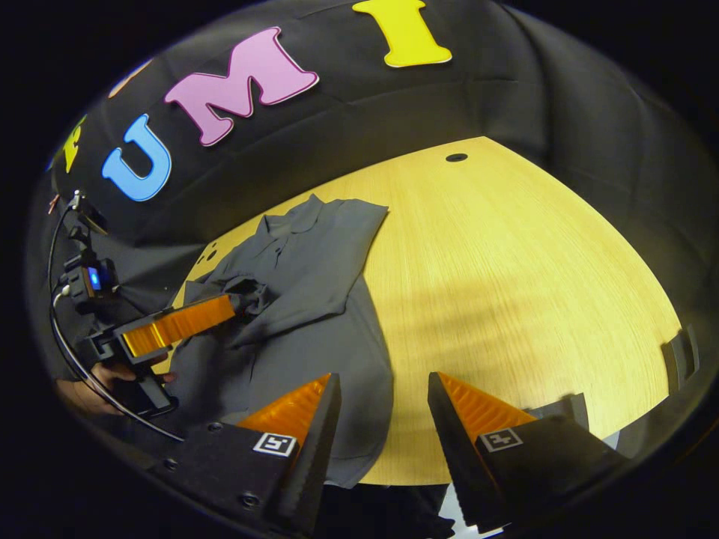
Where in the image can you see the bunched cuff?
(247, 288)

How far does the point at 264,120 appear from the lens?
448 mm

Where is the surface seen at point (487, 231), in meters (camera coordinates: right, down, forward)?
(0.173, -0.059, 0.288)

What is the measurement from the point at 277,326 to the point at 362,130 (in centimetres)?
55.0

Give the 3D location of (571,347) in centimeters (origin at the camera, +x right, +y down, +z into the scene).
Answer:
(19.1, 8.0, 14.2)

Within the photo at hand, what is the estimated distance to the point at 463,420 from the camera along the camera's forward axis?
0.260 ft

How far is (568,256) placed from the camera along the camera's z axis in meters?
0.20

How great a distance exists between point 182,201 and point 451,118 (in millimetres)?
854

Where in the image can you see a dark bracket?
[678, 355]

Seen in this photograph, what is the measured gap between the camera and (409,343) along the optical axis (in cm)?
23.3

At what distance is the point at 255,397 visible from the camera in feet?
0.83

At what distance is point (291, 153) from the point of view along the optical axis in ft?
1.84

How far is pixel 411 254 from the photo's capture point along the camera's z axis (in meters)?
0.32

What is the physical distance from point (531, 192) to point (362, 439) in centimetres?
44.8

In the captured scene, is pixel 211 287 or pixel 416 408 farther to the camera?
pixel 211 287

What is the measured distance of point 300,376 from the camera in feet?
0.83

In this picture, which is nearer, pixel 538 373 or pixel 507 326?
pixel 538 373

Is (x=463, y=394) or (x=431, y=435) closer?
(x=463, y=394)

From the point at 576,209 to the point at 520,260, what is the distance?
0.16 meters
